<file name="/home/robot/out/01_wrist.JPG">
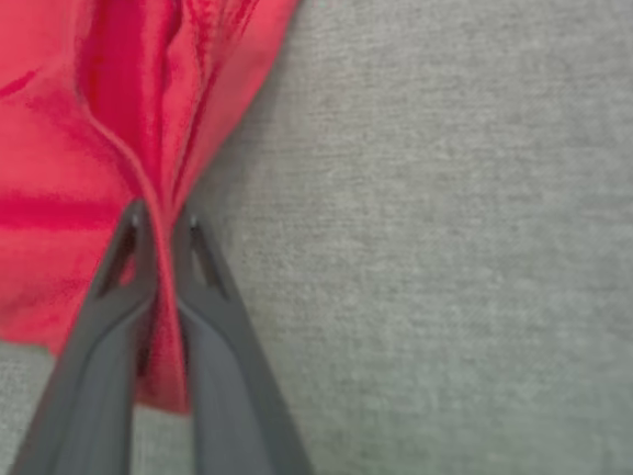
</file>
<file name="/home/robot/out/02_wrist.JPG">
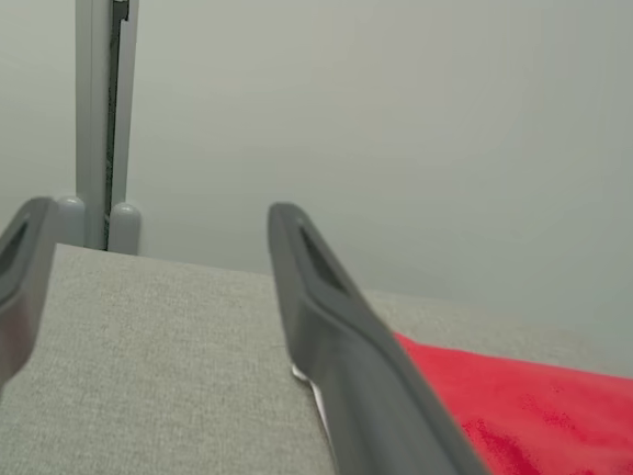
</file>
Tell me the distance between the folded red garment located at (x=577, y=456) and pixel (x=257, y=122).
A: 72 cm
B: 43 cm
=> B
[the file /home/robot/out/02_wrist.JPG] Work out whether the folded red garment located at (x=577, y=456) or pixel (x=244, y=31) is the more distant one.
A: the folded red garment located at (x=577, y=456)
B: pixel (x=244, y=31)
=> B
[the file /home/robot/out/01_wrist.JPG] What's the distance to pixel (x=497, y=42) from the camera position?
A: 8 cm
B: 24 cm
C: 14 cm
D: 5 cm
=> C
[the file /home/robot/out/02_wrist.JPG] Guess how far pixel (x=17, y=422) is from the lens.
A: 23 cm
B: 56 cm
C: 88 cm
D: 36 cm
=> A
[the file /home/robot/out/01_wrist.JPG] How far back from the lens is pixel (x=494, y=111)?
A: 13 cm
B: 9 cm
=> A
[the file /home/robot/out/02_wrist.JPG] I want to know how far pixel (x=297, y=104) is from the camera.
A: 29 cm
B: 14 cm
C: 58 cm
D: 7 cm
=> C
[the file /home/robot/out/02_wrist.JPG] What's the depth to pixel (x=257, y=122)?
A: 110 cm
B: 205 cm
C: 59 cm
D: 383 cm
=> C
